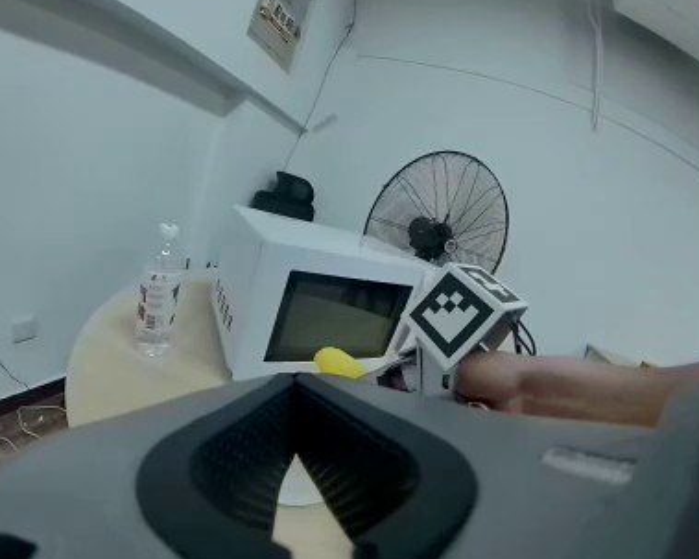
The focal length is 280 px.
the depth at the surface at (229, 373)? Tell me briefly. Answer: Roughly 44.8 cm.
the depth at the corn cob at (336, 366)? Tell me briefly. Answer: Roughly 32.7 cm.
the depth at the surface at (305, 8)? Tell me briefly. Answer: Roughly 113.9 cm.
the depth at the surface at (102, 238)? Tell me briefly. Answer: Roughly 78.1 cm.
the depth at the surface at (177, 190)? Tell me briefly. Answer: Roughly 105.6 cm.
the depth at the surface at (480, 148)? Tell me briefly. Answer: Roughly 154.4 cm.
